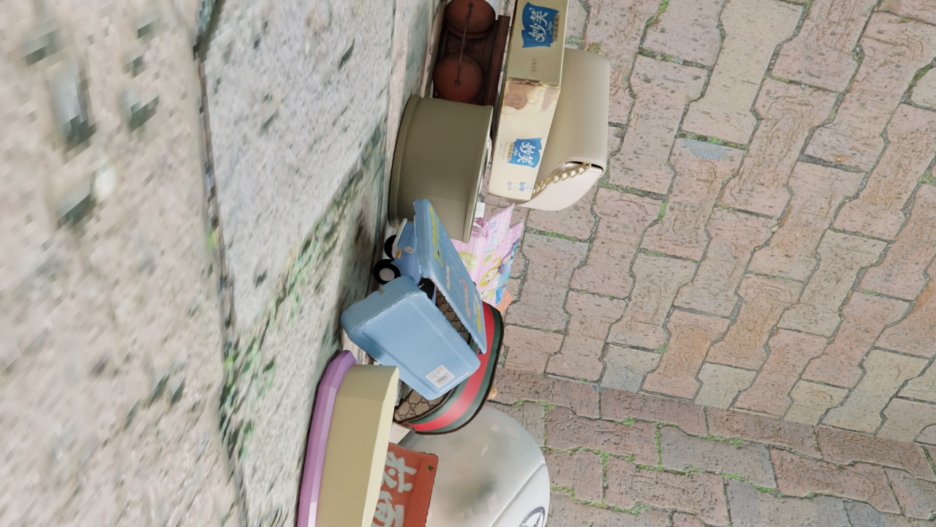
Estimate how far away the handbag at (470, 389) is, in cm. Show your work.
Opposite edges: (483, 302), (434, 434)
Physical size ≈ 14.7 cm
Apparent size = sqrt((483 - 434)^2 + (434 - 302)^2) = 141 px
Focal length ≈ 670 px
Distance = focal length * physical size / apparent size = 670 * 14.7 / 141 = 69.9 cm
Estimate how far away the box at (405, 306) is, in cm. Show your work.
Opposite edges: (438, 214), (353, 342)
Physical size ≈ 12.3 cm
Apparent size = sqrt((438 - 353)^2 + (342 - 214)^2) = 154 px
Distance = focal length * physical size / apparent size = 670 * 12.3 / 154 = 53.5 cm
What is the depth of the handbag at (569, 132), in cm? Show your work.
Opposite edges: (605, 57), (544, 210)
Physical size ≈ 22.4 cm
Apparent size = sqrt((605 - 544)^2 + (210 - 57)^2) = 165 px
Distance = focal length * physical size / apparent size = 670 * 22.4 / 165 = 91.0 cm
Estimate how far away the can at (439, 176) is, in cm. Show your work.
Opposite edges: (473, 104), (452, 238)
Physical size ≈ 12.6 cm
Apparent size = sqrt((473 - 452)^2 + (238 - 104)^2) = 136 px
Distance = focal length * physical size / apparent size = 670 * 12.6 / 136 = 62.1 cm
